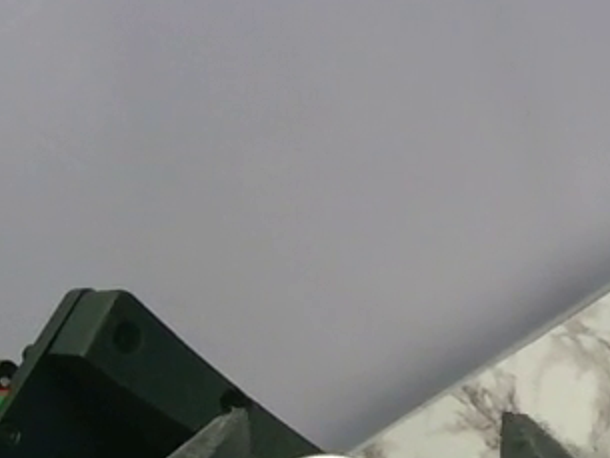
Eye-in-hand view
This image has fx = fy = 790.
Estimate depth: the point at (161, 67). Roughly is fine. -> 24in.
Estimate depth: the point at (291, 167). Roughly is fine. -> 26in.
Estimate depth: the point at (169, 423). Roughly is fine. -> 7in.
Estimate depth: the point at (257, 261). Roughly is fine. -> 27in.
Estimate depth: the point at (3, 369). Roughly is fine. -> 8in.
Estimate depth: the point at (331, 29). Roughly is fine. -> 25in.
